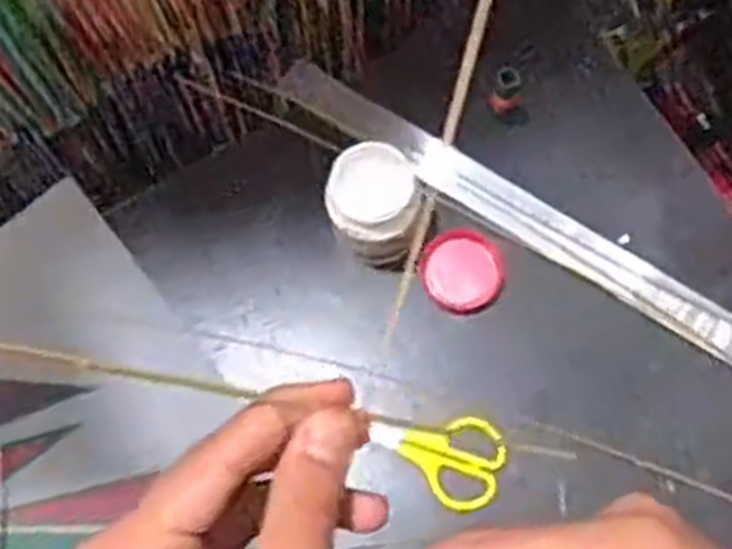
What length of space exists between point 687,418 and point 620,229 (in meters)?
0.129

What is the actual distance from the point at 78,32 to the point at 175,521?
473 millimetres

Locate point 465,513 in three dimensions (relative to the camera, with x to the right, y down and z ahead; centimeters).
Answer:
(5.9, 14.0, 63.5)

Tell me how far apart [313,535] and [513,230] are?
39.0 cm

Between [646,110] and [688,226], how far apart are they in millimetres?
83

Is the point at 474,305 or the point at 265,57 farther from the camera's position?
the point at 265,57

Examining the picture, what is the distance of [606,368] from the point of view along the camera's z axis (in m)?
0.670

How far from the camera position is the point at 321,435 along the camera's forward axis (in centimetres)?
33.5

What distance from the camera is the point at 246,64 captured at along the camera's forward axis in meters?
0.814

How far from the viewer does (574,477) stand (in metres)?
0.643

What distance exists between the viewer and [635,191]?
69.4 centimetres

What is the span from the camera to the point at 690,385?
661mm

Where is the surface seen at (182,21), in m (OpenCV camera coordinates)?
(-0.134, -0.184, 0.741)

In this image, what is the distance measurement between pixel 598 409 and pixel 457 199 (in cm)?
16.0

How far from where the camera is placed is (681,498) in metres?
0.638

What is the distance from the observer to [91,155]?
2.734 ft

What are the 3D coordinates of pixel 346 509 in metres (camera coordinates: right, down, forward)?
(-0.006, 0.075, 0.346)

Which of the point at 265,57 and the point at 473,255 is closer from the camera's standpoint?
the point at 473,255

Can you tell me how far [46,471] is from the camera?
2.213ft

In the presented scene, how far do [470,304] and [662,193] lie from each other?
0.497ft
